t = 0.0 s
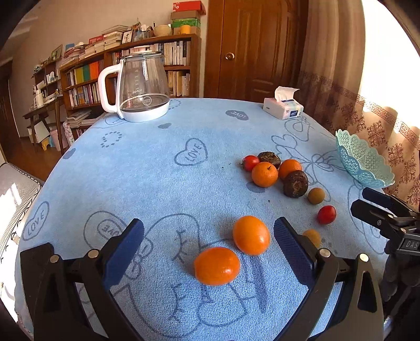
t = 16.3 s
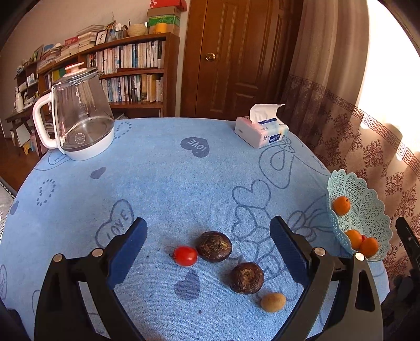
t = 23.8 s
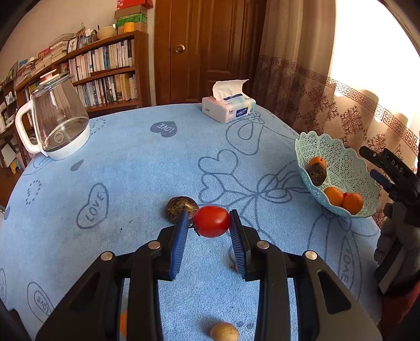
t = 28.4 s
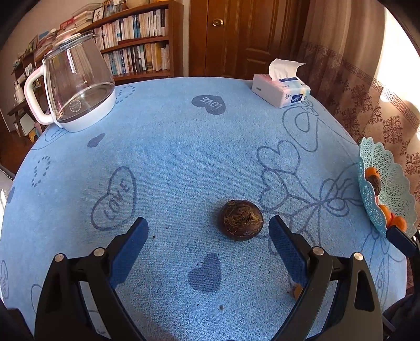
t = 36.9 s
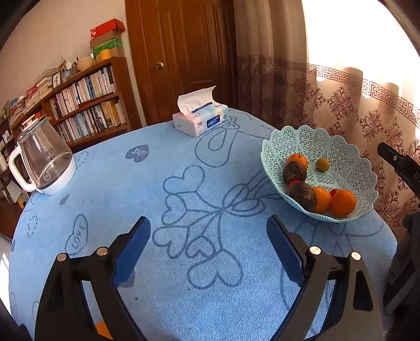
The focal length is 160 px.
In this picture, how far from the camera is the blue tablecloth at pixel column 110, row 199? Approximately 0.252 m.
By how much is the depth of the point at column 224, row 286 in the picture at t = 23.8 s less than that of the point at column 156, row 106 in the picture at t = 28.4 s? 0.131 m.
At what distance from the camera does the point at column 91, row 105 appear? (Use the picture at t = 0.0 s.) Approximately 1.272 m.
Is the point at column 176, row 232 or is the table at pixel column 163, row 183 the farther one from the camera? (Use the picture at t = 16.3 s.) The table at pixel column 163, row 183.
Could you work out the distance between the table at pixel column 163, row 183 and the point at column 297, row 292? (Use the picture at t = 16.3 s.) Approximately 0.266 m.
